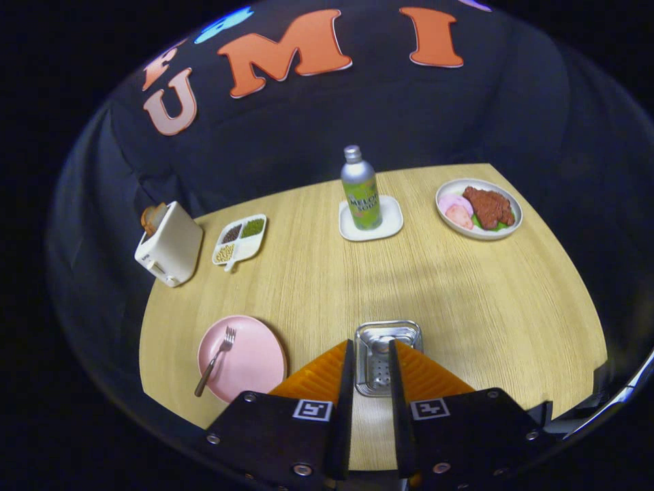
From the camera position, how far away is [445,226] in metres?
0.406

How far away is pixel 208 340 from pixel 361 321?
0.305m

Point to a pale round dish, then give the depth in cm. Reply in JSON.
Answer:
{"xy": [479, 209], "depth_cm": 36.9}

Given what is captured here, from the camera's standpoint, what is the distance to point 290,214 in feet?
1.996

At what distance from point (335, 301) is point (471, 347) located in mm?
236

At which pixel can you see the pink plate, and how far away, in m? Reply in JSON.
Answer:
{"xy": [242, 358], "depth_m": 0.337}

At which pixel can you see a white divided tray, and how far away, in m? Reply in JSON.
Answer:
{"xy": [240, 240], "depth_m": 0.556}

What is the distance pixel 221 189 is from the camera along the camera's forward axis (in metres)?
0.803

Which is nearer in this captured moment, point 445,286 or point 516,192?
point 445,286

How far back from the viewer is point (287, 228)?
565 mm

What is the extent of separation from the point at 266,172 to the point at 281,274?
465 mm

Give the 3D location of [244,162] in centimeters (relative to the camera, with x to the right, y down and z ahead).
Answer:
(-30.1, -32.6, 69.5)

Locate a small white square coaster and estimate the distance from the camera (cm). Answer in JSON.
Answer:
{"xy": [392, 221], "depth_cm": 45.4}

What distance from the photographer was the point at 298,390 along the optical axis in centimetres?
8.3

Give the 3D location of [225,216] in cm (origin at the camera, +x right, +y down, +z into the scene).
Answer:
(-36.9, -11.9, 73.8)

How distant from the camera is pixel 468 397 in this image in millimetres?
53

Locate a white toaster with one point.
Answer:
[169, 244]

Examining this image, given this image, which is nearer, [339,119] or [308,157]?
[339,119]

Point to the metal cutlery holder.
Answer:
[381, 356]

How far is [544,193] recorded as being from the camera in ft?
1.775

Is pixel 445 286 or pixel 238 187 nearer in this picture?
pixel 445 286

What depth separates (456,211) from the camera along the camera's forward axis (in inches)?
15.49

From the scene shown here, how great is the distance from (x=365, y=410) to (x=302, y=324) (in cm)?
19.2
